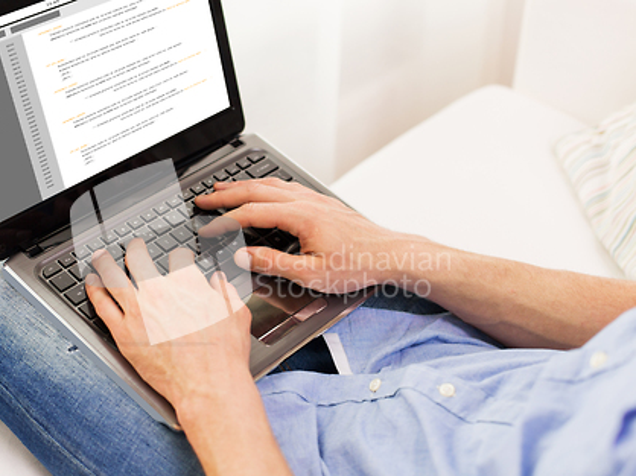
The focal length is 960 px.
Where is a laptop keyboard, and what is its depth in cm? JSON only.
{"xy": [168, 238], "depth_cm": 95.6}
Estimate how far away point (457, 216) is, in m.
1.20
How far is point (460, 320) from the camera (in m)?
0.97
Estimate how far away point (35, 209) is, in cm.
92.1
